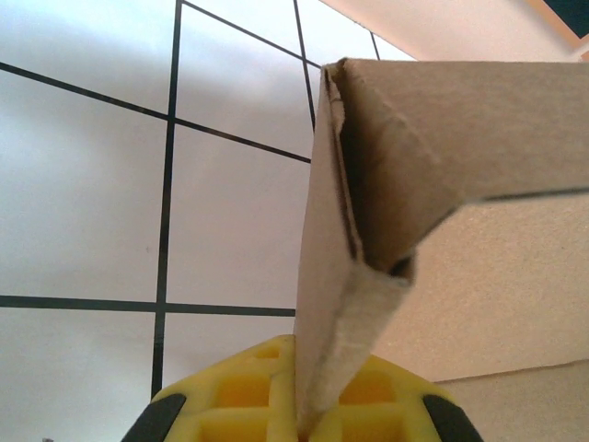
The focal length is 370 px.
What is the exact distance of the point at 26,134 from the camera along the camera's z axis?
14.9cm

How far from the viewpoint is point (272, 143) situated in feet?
0.751

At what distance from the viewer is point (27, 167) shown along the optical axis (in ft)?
0.472

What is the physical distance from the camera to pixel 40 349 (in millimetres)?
123

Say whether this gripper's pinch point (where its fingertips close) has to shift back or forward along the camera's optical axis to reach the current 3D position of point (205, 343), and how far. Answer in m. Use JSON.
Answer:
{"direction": "forward", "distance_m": 0.061}

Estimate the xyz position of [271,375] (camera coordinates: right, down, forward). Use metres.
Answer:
(-0.004, 0.030, 0.072)

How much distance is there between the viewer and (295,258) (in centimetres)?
20.1

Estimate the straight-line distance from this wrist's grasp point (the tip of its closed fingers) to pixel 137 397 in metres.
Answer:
0.077

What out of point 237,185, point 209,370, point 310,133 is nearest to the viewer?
point 209,370

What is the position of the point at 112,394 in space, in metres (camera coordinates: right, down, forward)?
(-0.064, 0.061, 0.129)

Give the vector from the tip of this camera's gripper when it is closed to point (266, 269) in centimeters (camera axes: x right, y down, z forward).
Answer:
(-1.5, -1.0, 9.4)

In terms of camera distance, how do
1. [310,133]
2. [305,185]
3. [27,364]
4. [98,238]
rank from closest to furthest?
[27,364] < [98,238] < [305,185] < [310,133]

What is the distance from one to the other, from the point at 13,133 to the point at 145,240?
6.7 cm

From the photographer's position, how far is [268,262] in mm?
190

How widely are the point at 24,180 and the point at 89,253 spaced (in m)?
0.038

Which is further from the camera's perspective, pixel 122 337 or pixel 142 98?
pixel 142 98

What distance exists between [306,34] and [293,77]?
0.065 metres

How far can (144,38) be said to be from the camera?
206 mm

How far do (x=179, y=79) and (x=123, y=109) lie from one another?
42 mm

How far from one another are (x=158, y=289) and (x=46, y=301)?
0.131 ft

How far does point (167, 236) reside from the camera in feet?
0.542

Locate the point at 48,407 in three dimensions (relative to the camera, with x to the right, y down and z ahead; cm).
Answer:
(-8.0, 6.0, 11.8)

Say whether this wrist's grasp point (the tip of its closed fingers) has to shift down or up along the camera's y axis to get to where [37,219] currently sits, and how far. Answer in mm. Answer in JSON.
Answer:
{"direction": "up", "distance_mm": 36}

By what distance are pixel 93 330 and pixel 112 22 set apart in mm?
164

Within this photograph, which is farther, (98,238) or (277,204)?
(277,204)

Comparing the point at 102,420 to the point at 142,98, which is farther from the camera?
the point at 142,98

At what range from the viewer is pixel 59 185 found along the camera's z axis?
0.486 feet
